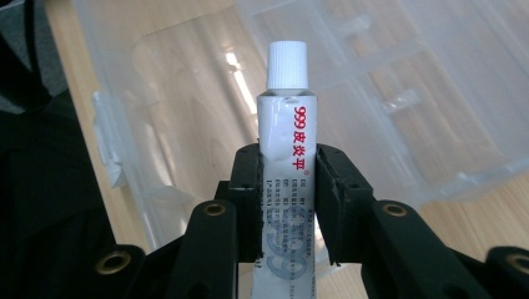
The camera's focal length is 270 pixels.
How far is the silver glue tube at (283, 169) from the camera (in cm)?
9.7
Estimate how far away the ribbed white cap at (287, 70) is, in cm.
10.0
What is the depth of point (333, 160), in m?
0.093
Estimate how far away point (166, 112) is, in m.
0.308
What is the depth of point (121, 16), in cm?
33.6
